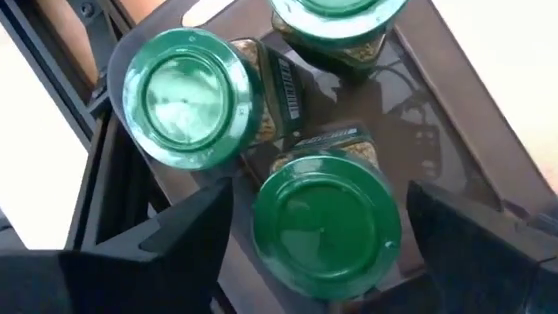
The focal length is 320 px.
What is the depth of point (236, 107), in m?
0.102
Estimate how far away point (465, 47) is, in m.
0.187
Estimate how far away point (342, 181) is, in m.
0.091
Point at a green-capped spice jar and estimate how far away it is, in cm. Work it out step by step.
Pixel: (327, 232)
Edges: (255, 242), (391, 197)
Span in the image = sqrt((391 - 255)^2 + (242 - 197)^2) = 143 px
True span: about 4.2 cm
Distance = focal length * true span / span in the image = 320 * 4.2 / 143 = 9.4 cm
